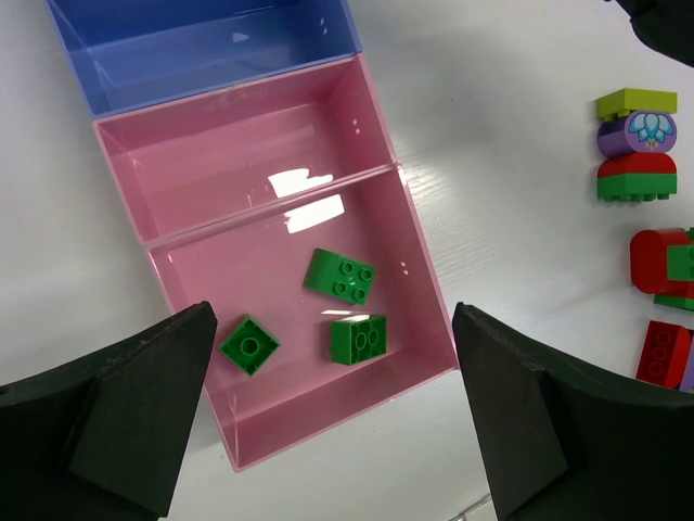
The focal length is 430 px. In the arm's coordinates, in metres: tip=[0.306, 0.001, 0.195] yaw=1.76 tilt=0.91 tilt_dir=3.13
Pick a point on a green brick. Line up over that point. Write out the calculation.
Green brick: at (336, 276)
Spot straight below the gripper: (283, 289)
Gap right in the picture: about 0.039 m
Gap up in the picture: about 0.010 m
Picture right, in the arm's axes = (cos(yaw), sin(yaw)) = (cos(1.76), sin(1.76)) = (-0.188, 0.982)
Picture up, in the arm's axes = (-sin(yaw), cos(yaw)) = (-0.982, -0.188)
Move = gap right * picture right + gap up * picture up = 0.039 * (-0.188, 0.982) + 0.010 * (-0.982, -0.188) = (-0.017, 0.036) m
New position = tip + move = (0.306, 0.001) + (-0.017, 0.036) = (0.289, 0.037) m
Length of the move = sqrt((-0.017)^2 + 0.036^2) = 0.040 m
Lined up to begin with (within 0.02 m)? 0.040 >= 0.02, so no
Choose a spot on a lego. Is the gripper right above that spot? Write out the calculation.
Lego: at (249, 347)
Spot straight below the gripper: (283, 289)
Gap right in the picture: about -0.026 m
Gap up in the picture: about -0.042 m
Picture right, in the arm's axes = (cos(yaw), sin(yaw)) = (cos(1.76), sin(1.76)) = (-0.188, 0.982)
Picture up, in the arm's axes = (-sin(yaw), cos(yaw)) = (-0.982, -0.188)
Move = gap right * picture right + gap up * picture up = -0.026 * (-0.188, 0.982) + (-0.042) * (-0.982, -0.188) = (0.046, -0.018) m
New position = tip + move = (0.306, 0.001) + (0.046, -0.018) = (0.352, -0.017) m
Length of the move = sqrt(0.046^2 + (-0.018)^2) = 0.049 m
Lined up (within 0.02 m)? 0.049 >= 0.02, so no
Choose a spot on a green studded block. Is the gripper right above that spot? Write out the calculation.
Green studded block: at (625, 187)
Spot straight below the gripper: (283, 289)
Gap right in the picture: about 0.309 m
Gap up in the picture: about 0.086 m
Picture right, in the arm's axes = (cos(yaw), sin(yaw)) = (cos(1.76), sin(1.76)) = (-0.188, 0.982)
Picture up, in the arm's axes = (-sin(yaw), cos(yaw)) = (-0.982, -0.188)
Move = gap right * picture right + gap up * picture up = 0.309 * (-0.188, 0.982) + 0.086 * (-0.982, -0.188) = (-0.143, 0.287) m
New position = tip + move = (0.306, 0.001) + (-0.143, 0.287) = (0.163, 0.288) m
Length of the move = sqrt((-0.143)^2 + 0.287^2) = 0.321 m
Lined up (within 0.02 m)? 0.321 >= 0.02, so no
